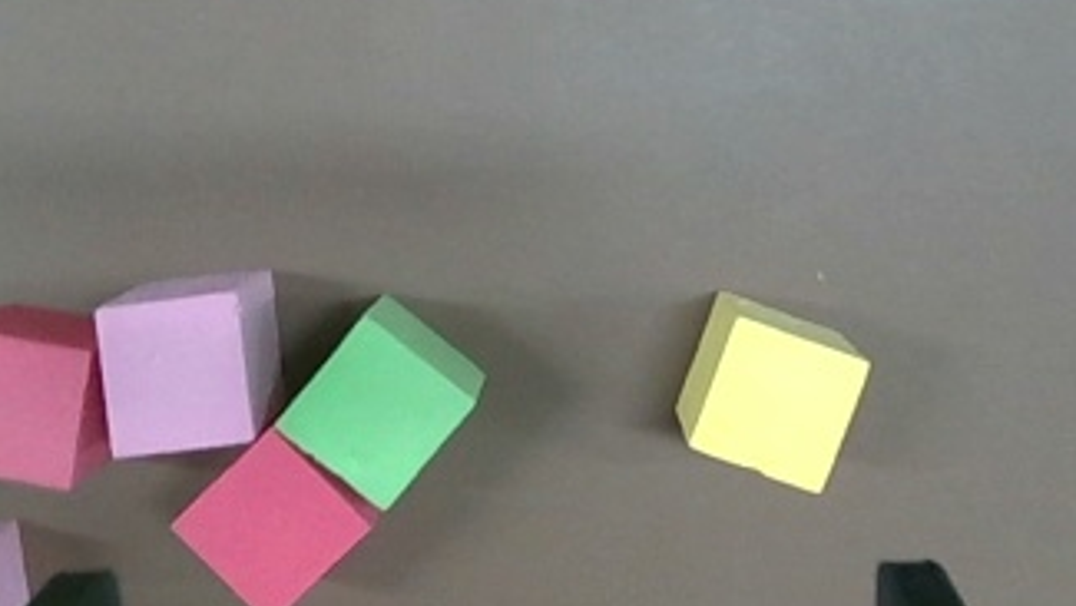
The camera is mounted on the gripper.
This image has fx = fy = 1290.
In the real world, how wide is the pink block @ column 273, row 524? I need it in cm. My estimate is 6.1 centimetres.
Measure how far the red block @ column 24, row 422 and the green cube @ column 392, row 392 are from each other. I need it in cm. Approximately 15.2 centimetres.
I'd like to know the width of the yellow foam cube @ column 766, row 405. I need it in cm. Something like 7.0 centimetres.
How far back from the lens is the pink block @ column 273, row 524? I need it in cm. The camera is 52.4 centimetres from the pink block @ column 273, row 524.
Camera distance of the green cube @ column 392, row 392? I need it in cm. Depth: 52.3 centimetres.
